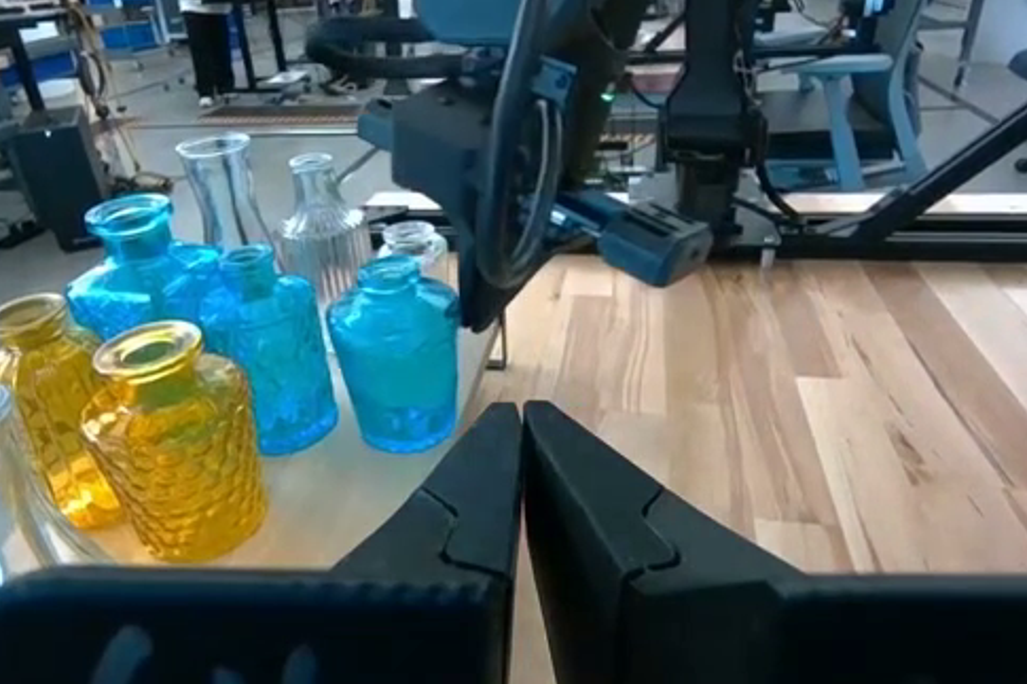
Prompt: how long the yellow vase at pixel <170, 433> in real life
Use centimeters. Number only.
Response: 11.1

